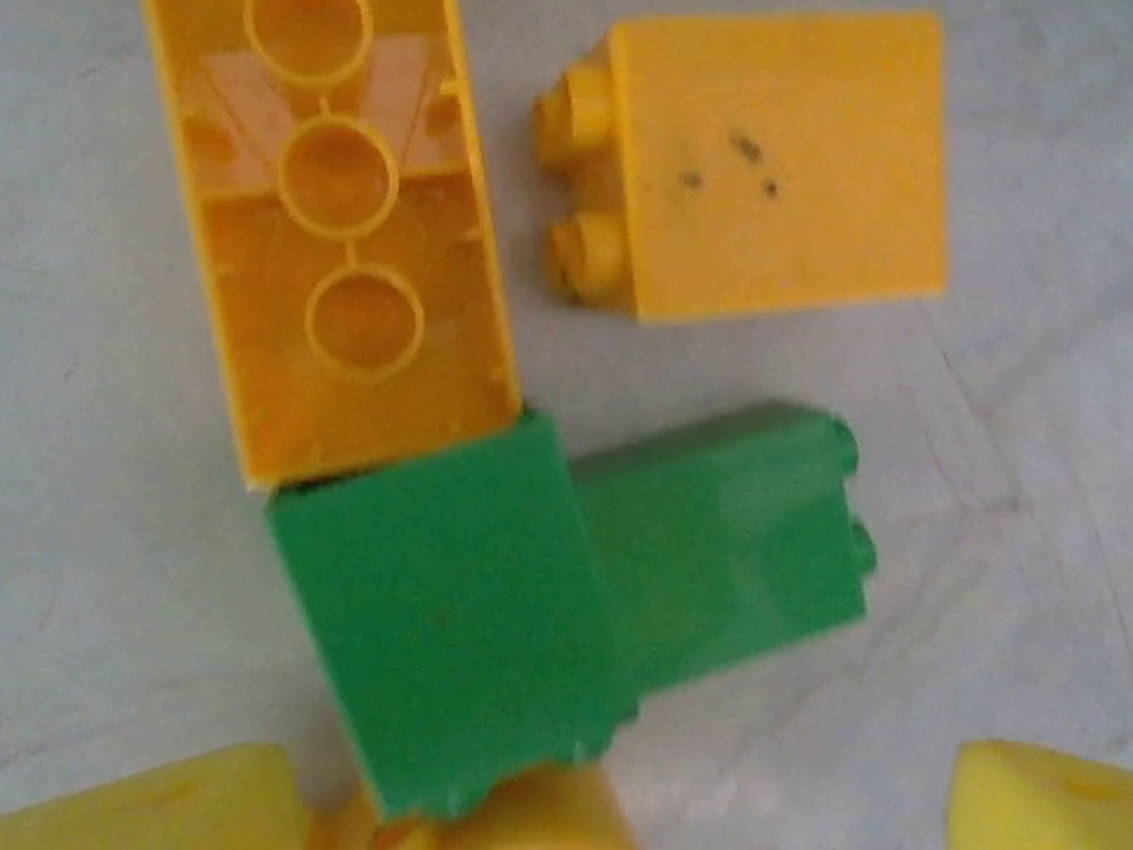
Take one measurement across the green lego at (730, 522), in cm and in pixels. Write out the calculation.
Physical size ≈ 3.2 cm
Edges: (701, 425), (768, 649)
Size in the image = √((768 − 701)² + (649 − 425)²) = 234 px
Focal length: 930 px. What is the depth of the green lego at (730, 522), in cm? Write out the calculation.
Distance from the camera = focal length × physical size / size in the image = 930 × 3.2 / 234 = 12.7 cm
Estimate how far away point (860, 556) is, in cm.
13.2
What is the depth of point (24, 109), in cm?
10.9
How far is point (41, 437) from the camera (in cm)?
11.6
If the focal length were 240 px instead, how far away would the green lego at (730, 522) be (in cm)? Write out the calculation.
Distance from the camera = focal length × physical size / size in the image = 240 × 3.2 / 234 = 3.3 cm
